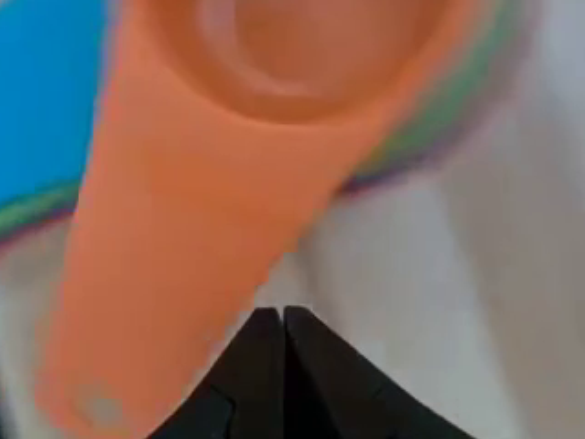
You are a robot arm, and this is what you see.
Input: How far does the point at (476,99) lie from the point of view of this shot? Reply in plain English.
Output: From the lens, the point at (476,99) is about 166 millimeters away.
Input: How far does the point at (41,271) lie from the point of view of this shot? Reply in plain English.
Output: From the lens, the point at (41,271) is about 170 millimeters away.
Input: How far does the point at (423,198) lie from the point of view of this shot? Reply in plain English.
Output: From the lens, the point at (423,198) is about 166 millimeters away.
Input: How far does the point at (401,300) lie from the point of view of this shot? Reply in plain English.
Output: From the lens, the point at (401,300) is about 166 millimeters away.
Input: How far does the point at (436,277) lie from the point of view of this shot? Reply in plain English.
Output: From the lens, the point at (436,277) is about 166 millimeters away.
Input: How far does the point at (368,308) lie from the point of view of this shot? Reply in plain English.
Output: From the lens, the point at (368,308) is about 166 millimeters away.
